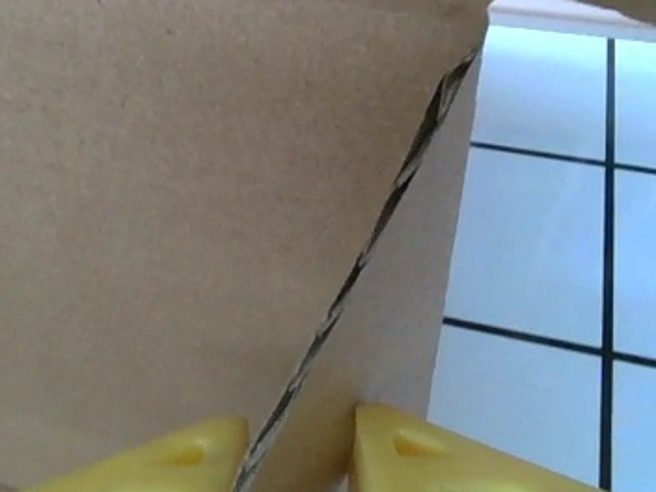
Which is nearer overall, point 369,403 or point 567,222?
point 369,403

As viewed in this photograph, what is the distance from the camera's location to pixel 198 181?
0.106 meters

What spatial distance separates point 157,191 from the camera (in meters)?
0.110

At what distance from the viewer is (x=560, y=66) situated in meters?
0.385

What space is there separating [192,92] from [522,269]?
0.236 m

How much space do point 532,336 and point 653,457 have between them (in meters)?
0.056

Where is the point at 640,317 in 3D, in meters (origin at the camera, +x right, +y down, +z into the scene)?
(0.119, 0.027, 0.291)

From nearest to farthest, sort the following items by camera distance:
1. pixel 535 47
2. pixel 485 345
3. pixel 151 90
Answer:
pixel 151 90
pixel 485 345
pixel 535 47

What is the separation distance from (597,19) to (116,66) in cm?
37.8

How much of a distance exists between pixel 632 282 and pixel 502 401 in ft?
0.254

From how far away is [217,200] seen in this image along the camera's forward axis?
0.355 ft

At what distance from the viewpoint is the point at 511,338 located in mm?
287

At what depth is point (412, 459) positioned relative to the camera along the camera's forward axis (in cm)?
8.0

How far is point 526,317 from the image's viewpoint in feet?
0.960

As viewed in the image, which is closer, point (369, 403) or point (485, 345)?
point (369, 403)

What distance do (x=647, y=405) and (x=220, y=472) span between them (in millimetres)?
230

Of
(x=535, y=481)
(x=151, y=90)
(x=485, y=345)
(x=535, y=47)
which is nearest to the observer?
(x=535, y=481)

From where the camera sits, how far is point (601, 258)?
308mm

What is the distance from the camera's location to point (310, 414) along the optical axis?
0.074 metres

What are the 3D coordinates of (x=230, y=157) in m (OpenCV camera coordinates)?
(-0.014, -0.012, 0.100)

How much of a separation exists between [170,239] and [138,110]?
0.027 m

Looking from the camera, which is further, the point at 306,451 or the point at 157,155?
the point at 157,155

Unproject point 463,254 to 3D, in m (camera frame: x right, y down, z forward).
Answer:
(0.056, 0.003, 0.312)
